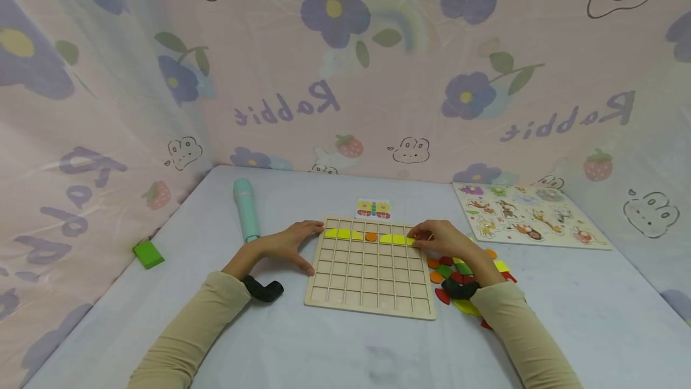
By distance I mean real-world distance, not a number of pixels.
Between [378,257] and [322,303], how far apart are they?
14.4cm

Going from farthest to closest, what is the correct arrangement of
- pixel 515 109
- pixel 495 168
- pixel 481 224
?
pixel 495 168, pixel 481 224, pixel 515 109

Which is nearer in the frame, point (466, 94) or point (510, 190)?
point (466, 94)

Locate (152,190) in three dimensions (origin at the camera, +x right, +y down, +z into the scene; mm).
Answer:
(-361, -7, 477)

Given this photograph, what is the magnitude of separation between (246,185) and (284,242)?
0.811 feet

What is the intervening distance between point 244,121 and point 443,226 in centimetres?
51.2

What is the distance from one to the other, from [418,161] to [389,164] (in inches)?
2.98

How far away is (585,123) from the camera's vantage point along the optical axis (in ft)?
1.80

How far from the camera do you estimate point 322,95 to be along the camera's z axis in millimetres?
531

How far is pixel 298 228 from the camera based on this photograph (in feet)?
1.61

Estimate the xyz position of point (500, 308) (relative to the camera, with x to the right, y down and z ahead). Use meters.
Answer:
(0.225, 0.182, 0.361)

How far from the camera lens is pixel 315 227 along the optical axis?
0.51 metres

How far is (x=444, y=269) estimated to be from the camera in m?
0.49

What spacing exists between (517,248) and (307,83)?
1.909 feet

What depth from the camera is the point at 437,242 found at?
1.525ft

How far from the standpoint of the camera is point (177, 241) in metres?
0.52

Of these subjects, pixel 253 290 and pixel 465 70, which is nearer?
pixel 253 290

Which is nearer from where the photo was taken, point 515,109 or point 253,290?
point 253,290

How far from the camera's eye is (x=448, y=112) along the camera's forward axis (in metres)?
0.54

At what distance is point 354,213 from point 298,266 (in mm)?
201

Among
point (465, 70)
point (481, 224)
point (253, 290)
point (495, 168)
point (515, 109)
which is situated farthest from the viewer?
point (495, 168)

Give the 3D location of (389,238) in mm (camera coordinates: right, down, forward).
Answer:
(97, 105, 538)

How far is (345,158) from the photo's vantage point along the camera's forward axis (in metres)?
0.67
